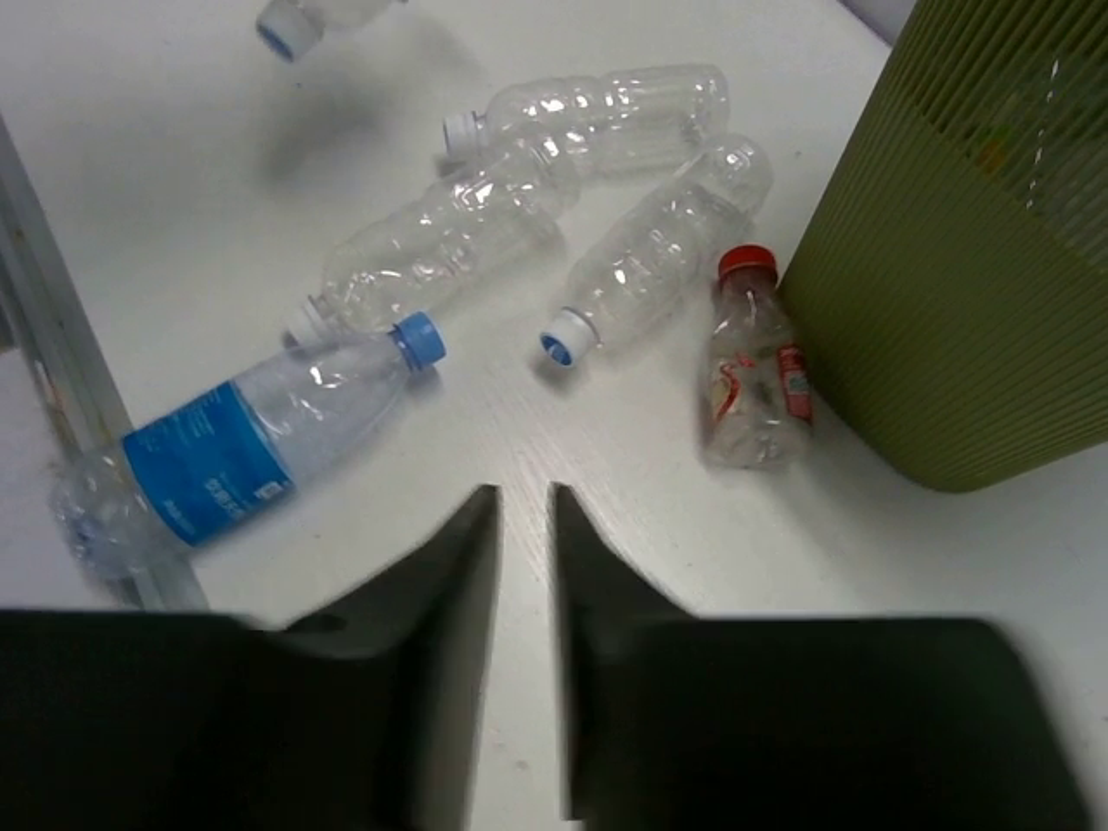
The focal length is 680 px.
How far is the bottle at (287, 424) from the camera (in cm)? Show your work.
Real size ≈ 22.4 cm
Endpoints: (68, 538), (443, 344)
Apparent size = √((443 − 68)² + (538 − 344)²) = 422 px
Depth = focal length × real size ÷ apparent size = 680 × 22.4 ÷ 422 = 36.1 cm
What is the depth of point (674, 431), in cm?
44.2
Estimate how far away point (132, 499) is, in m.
0.35
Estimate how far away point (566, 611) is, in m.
0.08
